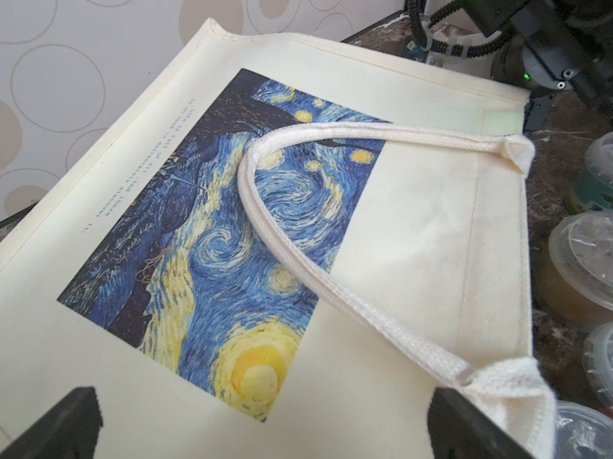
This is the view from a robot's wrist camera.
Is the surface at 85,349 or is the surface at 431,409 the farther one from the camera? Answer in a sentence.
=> Out of the surface at 85,349 and the surface at 431,409, the one further from the camera is the surface at 85,349.
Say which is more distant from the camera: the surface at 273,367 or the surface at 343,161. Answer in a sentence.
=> Measured from the camera, the farther of the surface at 273,367 and the surface at 343,161 is the surface at 343,161.
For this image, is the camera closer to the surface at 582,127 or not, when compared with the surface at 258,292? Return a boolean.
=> false
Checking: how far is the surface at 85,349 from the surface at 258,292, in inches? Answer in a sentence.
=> distance from the surface at 85,349 to the surface at 258,292 is roughly 3.9 inches
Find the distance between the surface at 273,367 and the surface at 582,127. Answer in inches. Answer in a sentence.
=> The surface at 273,367 and the surface at 582,127 sit about 19.3 inches from each other.
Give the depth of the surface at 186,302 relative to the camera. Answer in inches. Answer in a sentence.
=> The camera is separated from the surface at 186,302 by 7.2 inches.
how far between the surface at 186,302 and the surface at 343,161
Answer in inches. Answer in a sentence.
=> Measured point to point, the surface at 186,302 and the surface at 343,161 are 5.1 inches apart.
